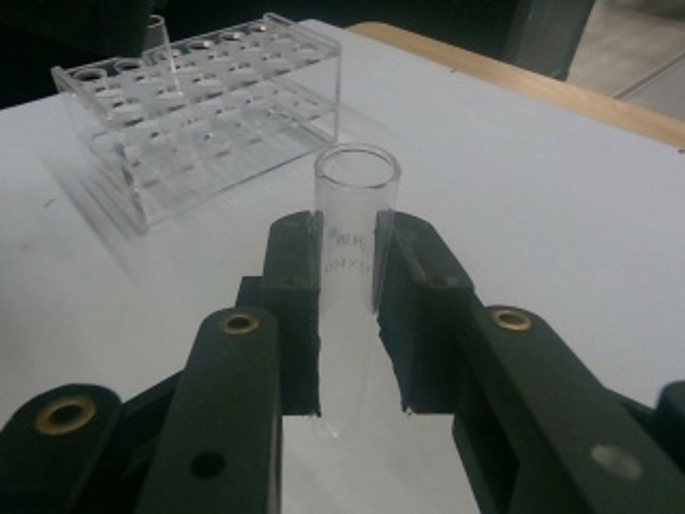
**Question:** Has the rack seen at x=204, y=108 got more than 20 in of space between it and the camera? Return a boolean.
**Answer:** False

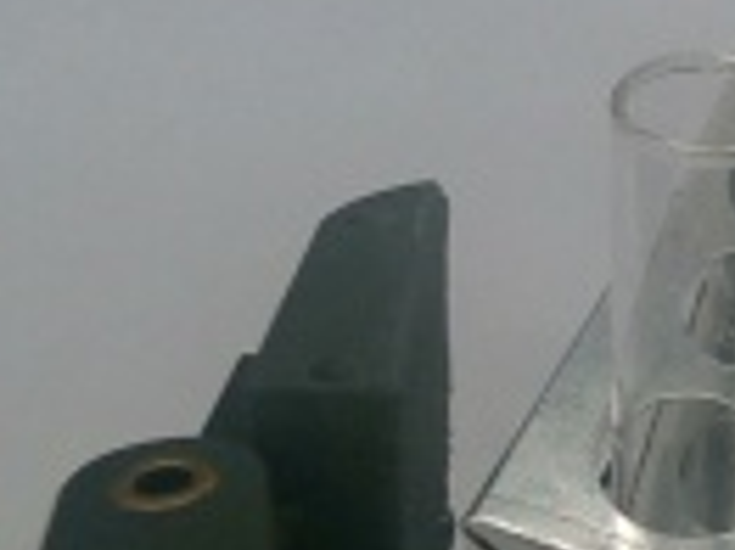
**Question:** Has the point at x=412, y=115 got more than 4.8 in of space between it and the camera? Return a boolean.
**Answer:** True

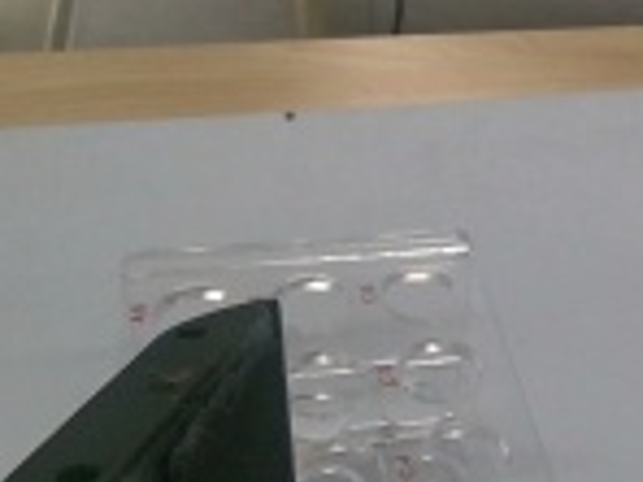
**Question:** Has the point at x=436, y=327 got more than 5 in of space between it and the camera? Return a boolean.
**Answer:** True

